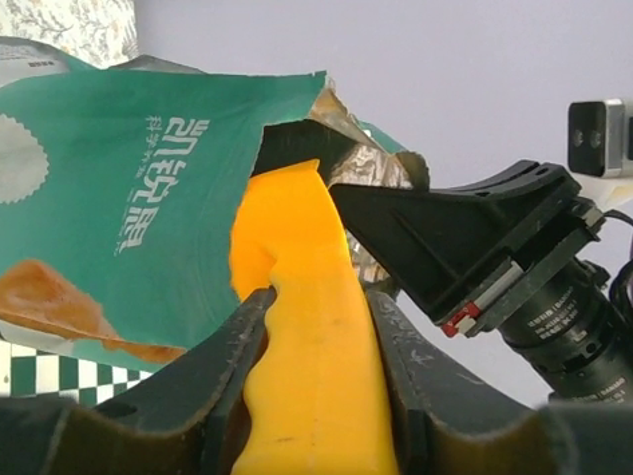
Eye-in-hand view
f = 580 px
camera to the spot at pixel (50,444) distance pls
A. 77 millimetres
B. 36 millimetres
B
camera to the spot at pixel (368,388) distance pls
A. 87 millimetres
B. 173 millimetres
A
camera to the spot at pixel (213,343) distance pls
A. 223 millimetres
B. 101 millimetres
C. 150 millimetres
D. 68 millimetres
B
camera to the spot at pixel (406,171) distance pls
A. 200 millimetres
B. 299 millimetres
B
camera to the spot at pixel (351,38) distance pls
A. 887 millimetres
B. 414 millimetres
A
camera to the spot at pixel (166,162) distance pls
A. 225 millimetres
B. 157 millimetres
A
